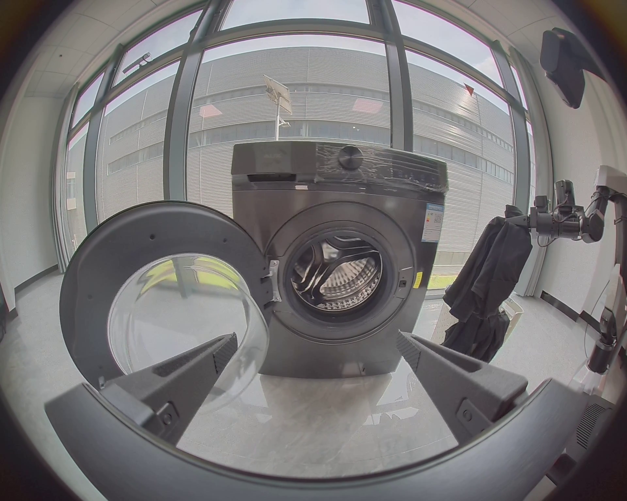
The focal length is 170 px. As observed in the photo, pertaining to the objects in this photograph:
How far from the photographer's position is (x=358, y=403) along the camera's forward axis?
0.496 m

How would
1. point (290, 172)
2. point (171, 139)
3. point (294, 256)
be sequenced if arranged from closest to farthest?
point (290, 172)
point (294, 256)
point (171, 139)

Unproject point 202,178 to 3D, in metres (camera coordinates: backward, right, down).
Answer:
(-0.996, -0.757, -0.497)

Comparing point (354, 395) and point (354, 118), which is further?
point (354, 118)

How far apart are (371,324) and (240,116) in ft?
4.489

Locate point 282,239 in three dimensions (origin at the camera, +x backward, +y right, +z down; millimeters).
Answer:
(-439, -78, -27)

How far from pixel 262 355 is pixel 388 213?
44.1 cm

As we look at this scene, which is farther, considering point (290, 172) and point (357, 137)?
point (357, 137)

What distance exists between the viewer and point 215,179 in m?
1.001

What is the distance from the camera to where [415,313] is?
1.660ft

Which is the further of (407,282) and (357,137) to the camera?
(357,137)

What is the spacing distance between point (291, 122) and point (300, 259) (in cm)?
93.1

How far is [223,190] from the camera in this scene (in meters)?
1.021

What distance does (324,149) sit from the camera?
371 millimetres

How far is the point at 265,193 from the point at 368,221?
10.65 inches

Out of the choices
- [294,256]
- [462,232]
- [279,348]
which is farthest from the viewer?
[462,232]

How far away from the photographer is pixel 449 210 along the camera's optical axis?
1038 millimetres

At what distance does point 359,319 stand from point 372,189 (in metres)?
0.394

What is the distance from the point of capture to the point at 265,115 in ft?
2.928

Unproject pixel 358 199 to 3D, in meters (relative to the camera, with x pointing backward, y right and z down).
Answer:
(-0.400, 0.112, -0.124)

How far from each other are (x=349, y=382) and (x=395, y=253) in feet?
1.873

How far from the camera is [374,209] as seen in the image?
0.412 meters

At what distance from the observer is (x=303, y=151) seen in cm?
37.1
